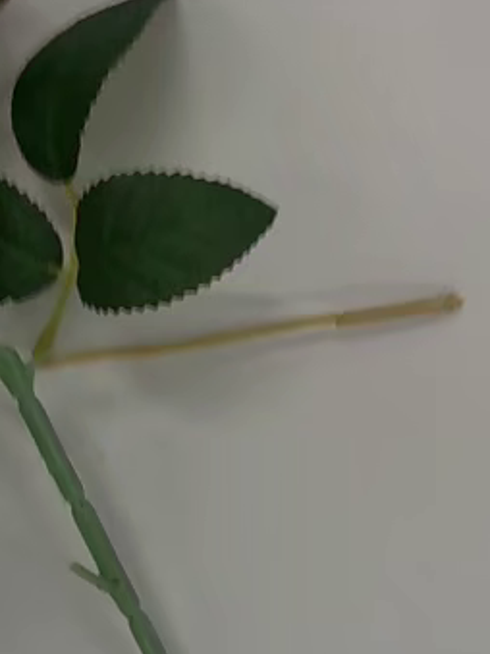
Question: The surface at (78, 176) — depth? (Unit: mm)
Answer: 217 millimetres

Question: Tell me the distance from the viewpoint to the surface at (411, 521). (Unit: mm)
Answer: 219 millimetres

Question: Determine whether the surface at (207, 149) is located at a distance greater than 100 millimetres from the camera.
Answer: yes

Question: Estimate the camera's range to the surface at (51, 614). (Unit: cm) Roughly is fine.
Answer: 22 centimetres

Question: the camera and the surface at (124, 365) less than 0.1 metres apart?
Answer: no

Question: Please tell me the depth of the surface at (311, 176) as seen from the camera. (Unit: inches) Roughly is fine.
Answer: 9 inches

